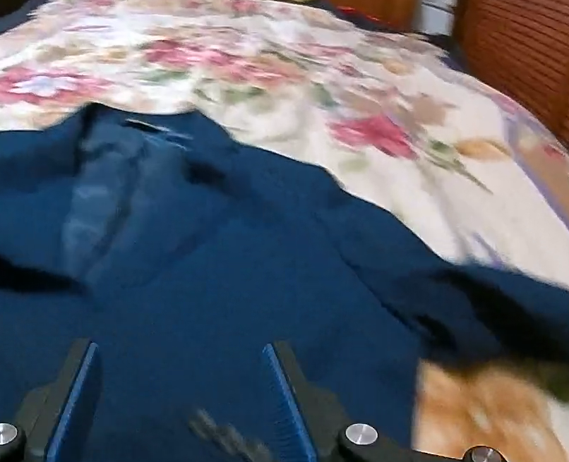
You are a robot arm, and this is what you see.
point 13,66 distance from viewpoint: 0.697 meters
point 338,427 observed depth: 0.081 meters
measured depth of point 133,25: 1.080 meters
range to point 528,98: 1.017 meters
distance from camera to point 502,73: 1.144 meters
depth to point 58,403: 0.076 meters
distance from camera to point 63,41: 0.890 meters
